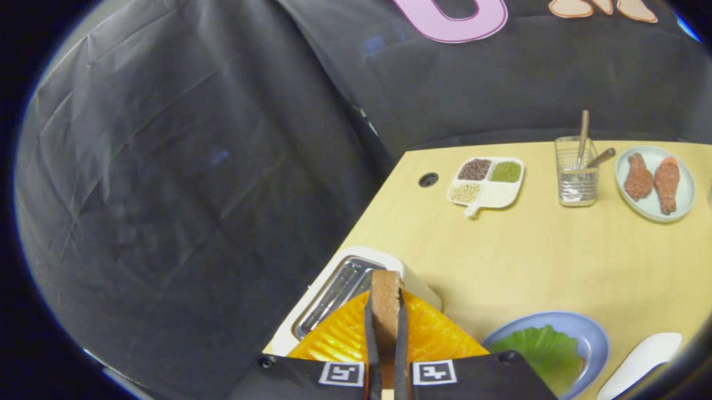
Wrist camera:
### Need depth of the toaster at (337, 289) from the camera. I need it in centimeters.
30.1

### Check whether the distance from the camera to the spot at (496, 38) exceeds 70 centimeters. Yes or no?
no

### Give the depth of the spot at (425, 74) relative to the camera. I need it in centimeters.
59.2

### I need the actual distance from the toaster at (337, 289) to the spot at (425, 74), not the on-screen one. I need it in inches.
25.1

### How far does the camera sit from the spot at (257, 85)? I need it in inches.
24.6

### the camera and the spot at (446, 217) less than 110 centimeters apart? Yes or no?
yes

